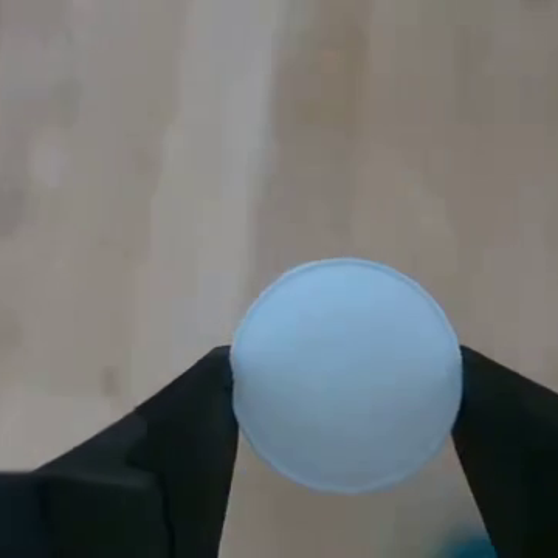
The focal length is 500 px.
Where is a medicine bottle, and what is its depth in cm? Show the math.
Pixel: (343, 372)
Endpoints: (346, 258), (346, 493)
Apparent size = 493 - 258 = 235 px
Actual size ~ 4.5 cm
Depth = focal length * actual size / apparent size = 500 * 4.5 / 235 = 9.6 cm
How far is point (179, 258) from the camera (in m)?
0.225
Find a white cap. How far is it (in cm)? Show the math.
Pixel: (265, 406)
Endpoints: (346, 258), (346, 493)
Apparent size = 493 - 258 = 235 px
Actual size ~ 4.5 cm
Depth = focal length * actual size / apparent size = 500 * 4.5 / 235 = 9.6 cm
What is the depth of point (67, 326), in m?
0.216
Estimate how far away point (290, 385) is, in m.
0.095
